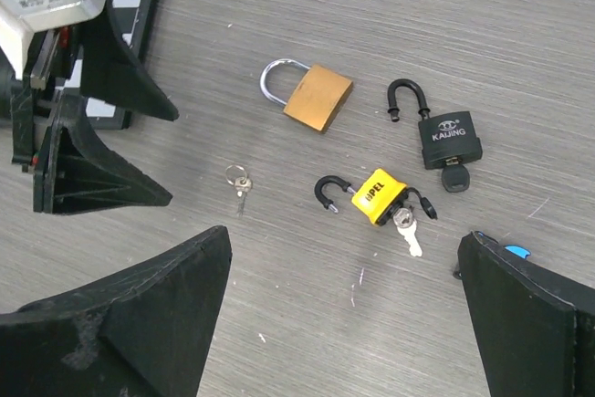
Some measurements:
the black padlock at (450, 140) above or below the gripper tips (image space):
above
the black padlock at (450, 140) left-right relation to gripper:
right
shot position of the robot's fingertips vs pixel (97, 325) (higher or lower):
higher
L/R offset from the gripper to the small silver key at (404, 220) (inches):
right: 2.1
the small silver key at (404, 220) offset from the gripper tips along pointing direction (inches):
5.7
